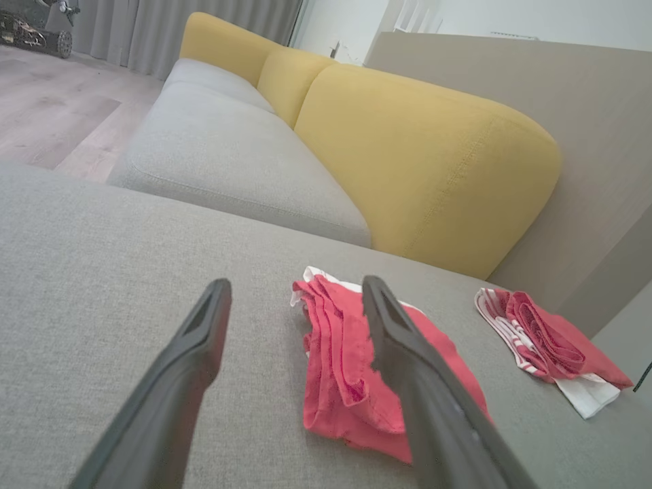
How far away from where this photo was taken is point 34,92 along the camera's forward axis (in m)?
1.572

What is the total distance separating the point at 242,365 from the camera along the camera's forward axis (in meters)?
0.241

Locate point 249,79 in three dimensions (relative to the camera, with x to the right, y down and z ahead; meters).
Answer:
(-0.604, -1.303, 2.623)

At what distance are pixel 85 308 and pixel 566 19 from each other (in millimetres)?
1608

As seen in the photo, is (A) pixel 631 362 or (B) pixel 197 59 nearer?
(A) pixel 631 362

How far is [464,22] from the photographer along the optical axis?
64.56 inches

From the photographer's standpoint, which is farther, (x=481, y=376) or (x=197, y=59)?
(x=197, y=59)

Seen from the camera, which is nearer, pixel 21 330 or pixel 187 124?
pixel 21 330

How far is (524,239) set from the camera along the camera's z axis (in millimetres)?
865

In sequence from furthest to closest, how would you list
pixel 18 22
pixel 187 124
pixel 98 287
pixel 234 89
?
1. pixel 18 22
2. pixel 234 89
3. pixel 187 124
4. pixel 98 287

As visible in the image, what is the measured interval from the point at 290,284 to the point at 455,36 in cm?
131.3

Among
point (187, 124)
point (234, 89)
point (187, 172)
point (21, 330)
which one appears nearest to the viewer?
point (21, 330)

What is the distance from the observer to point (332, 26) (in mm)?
2369

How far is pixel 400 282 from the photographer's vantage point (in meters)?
0.473

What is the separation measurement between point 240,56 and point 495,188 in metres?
2.481

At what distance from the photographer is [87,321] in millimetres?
214

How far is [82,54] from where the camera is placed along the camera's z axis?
2.851 meters

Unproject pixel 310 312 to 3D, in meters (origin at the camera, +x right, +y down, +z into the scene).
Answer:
(-0.012, 0.052, 0.251)

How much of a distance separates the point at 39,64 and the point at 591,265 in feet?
10.046

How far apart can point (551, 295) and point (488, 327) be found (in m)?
0.431

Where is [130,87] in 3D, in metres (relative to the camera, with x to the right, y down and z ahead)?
(-1.480, -1.196, 2.414)

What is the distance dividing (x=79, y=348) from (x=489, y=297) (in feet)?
1.609

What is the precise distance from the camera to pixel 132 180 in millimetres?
558
